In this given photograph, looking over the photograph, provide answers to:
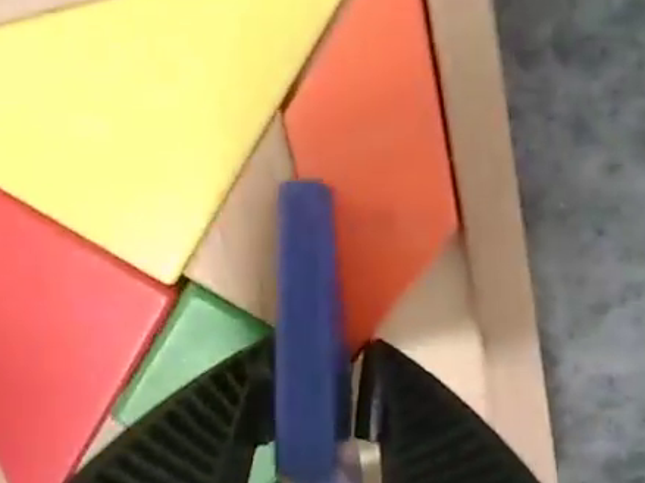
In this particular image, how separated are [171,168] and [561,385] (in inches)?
3.42

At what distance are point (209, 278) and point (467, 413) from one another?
51 millimetres

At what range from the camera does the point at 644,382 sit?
132 mm

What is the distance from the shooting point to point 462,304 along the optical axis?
12.2 cm

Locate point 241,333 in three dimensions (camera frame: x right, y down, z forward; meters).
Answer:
(-0.015, 0.017, 0.123)

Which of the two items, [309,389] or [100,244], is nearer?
[309,389]

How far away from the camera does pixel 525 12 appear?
0.111 m

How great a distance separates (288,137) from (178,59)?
0.072 ft

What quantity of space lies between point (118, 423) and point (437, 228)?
74mm

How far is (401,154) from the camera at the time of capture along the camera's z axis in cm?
11.1

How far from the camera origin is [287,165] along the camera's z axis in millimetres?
114

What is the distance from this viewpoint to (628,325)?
12.8 cm

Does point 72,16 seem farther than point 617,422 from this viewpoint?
No

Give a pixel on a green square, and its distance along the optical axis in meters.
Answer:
[188,350], 0.125 meters

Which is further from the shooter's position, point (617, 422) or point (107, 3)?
point (617, 422)

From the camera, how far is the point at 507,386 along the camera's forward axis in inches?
4.90

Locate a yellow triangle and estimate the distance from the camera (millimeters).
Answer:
(119, 106), 114 millimeters

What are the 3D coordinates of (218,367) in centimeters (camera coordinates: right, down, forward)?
(-1.7, 2.1, 11.0)

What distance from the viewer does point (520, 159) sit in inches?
4.71
